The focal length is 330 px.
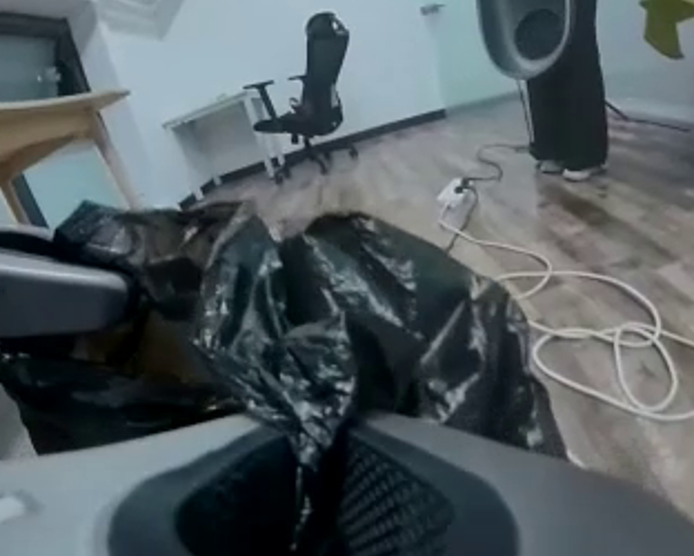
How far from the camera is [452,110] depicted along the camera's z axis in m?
2.895

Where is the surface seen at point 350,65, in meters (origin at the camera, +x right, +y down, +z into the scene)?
(0.052, -1.926, 2.703)

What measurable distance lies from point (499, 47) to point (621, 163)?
69.5cm

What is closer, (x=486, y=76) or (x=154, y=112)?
(x=154, y=112)

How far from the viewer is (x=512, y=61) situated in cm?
87.5

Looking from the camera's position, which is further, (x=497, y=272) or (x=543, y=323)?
(x=497, y=272)

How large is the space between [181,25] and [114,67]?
3.543ft

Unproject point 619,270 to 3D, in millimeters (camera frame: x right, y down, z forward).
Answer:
(608, -4, 646)

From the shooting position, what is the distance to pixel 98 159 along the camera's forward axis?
2063 millimetres

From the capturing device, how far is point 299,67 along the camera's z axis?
2.704 m

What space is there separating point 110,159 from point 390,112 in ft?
8.566

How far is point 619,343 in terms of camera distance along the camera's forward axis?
50.0 centimetres

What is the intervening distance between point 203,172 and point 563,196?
311.6 cm

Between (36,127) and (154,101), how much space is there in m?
2.184

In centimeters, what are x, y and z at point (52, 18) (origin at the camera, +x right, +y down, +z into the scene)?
(-215.2, -185.0, 149.7)

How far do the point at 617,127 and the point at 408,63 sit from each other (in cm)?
193.2

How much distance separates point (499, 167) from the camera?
140.7 centimetres

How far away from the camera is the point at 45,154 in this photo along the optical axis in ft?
2.799

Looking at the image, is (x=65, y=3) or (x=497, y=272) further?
(x=65, y=3)

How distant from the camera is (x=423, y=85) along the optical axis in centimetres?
279.5

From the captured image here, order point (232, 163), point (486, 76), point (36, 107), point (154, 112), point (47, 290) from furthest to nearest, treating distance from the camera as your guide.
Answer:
1. point (232, 163)
2. point (486, 76)
3. point (154, 112)
4. point (36, 107)
5. point (47, 290)

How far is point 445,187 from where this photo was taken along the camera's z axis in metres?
1.372

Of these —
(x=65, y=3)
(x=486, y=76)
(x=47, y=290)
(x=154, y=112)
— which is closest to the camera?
(x=47, y=290)
